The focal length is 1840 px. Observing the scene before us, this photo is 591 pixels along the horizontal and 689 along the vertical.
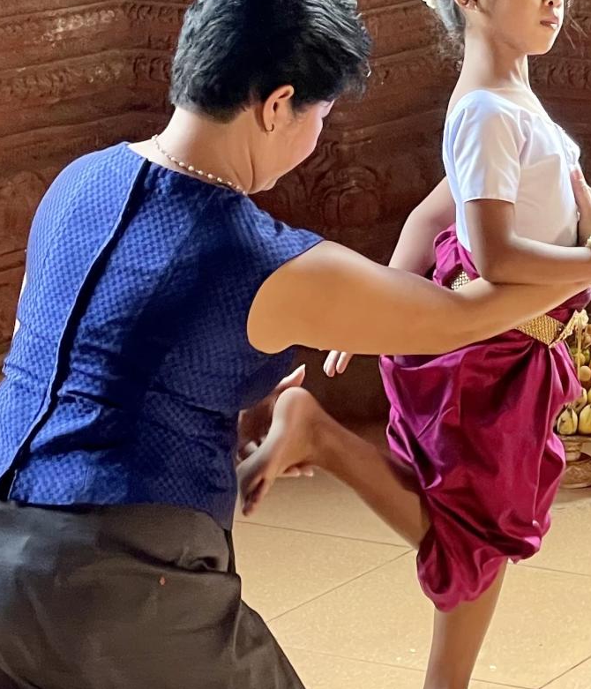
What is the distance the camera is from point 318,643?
394cm

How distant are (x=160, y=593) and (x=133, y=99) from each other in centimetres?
326

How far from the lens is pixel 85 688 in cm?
280

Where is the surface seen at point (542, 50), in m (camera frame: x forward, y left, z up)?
(3.30, -0.44, 0.53)

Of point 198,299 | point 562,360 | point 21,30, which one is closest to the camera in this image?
point 198,299

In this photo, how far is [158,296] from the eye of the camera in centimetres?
275

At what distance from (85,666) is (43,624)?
0.09 metres

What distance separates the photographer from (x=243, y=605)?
297cm

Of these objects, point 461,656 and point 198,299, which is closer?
point 198,299

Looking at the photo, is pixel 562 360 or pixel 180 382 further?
pixel 562 360

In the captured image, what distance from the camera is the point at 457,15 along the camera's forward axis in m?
3.36

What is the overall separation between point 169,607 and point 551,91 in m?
3.48

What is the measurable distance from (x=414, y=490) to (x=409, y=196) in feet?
8.60

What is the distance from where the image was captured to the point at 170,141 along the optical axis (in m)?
2.88

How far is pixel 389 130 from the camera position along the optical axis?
5716 mm

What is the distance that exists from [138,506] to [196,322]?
0.29 metres

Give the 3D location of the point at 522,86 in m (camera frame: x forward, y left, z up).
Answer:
(3.28, -0.41, 0.46)

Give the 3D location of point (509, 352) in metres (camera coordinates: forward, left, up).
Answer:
(3.29, -0.38, -0.01)

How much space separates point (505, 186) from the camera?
3.11 meters

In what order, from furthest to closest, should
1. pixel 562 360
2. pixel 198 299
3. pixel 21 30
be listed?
pixel 21 30, pixel 562 360, pixel 198 299

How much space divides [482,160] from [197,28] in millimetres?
586

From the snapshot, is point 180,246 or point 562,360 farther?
point 562,360

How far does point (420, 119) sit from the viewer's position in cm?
584
